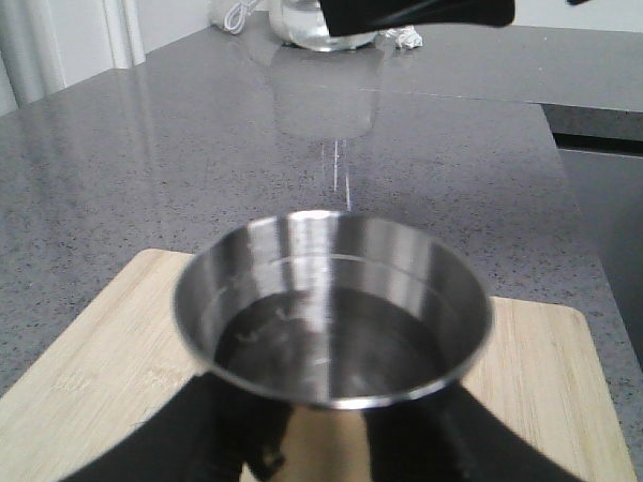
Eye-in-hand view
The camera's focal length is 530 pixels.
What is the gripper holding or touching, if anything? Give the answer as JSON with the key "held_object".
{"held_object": "metal bowl"}
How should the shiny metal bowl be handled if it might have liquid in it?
Keep it level and move it slowly so that nothing spills.
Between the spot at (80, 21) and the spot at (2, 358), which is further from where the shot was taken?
It would be the spot at (80, 21).
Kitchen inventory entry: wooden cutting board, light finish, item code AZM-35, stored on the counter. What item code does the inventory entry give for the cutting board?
The cutting board's item code is AZM-35.
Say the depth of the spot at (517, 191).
48.1 cm.
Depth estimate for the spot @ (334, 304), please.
The depth is 12.3 cm.
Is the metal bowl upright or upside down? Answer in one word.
Upright
